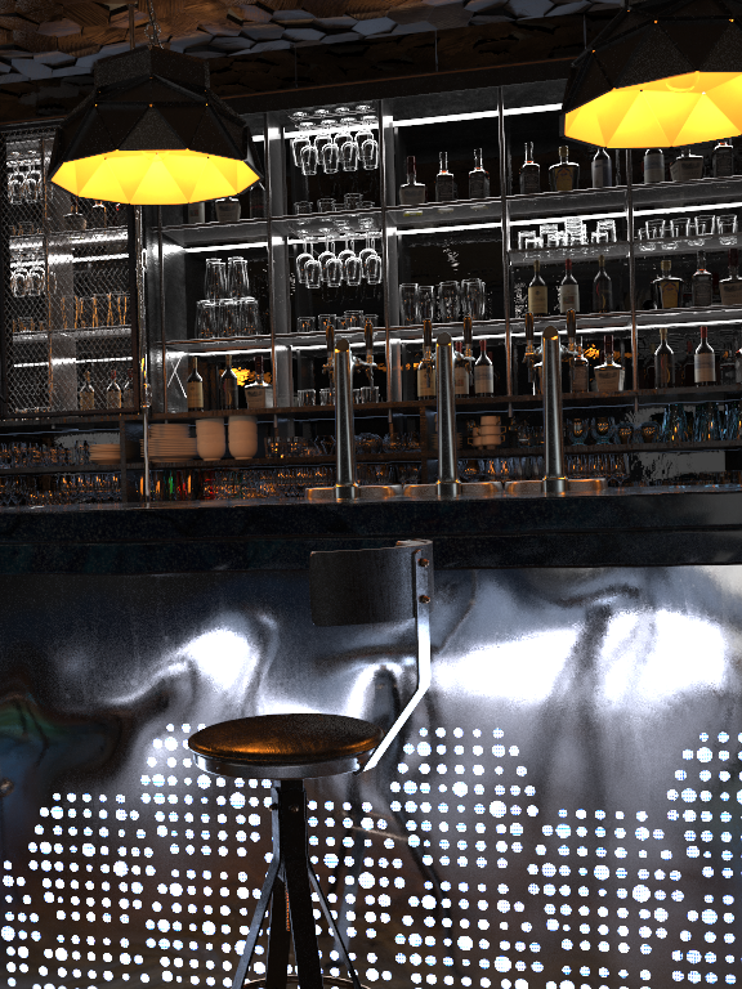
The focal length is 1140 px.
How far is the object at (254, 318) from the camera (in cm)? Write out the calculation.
Endpoints: (251, 296), (253, 335)
Real size ≈ 20.2 cm
Size in pixels = sqrt((253 - 251)^2 + (335 - 296)^2) = 39 px
Distance from the camera = focal length * real size / size in pixels = 1140 * 20.2 / 39 = 590.5 cm
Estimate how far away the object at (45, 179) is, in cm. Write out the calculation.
Endpoints: (44, 153), (50, 204)
Real size ≈ 27.3 cm
Size in pixels = sqrt((50 - 44)^2 + (204 - 153)^2) = 51 px
Distance from the camera = focal length * real size / size in pixels = 1140 * 27.3 / 51 = 610.2 cm
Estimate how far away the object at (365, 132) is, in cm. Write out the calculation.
Endpoints: (365, 105), (367, 166)
Real size ≈ 29.5 cm
Size in pixels = sqrt((367 - 365)^2 + (166 - 105)^2) = 61 px
Distance from the camera = focal length * real size / size in pixels = 1140 * 29.5 / 61 = 551.3 cm
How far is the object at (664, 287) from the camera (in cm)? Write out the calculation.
Endpoints: (667, 259), (667, 309)
Real size ≈ 23.2 cm
Size in pixels = 309 - 259 = 50 px
Distance from the camera = focal length * real size / size in pixels = 1140 * 23.2 / 50 = 529.0 cm
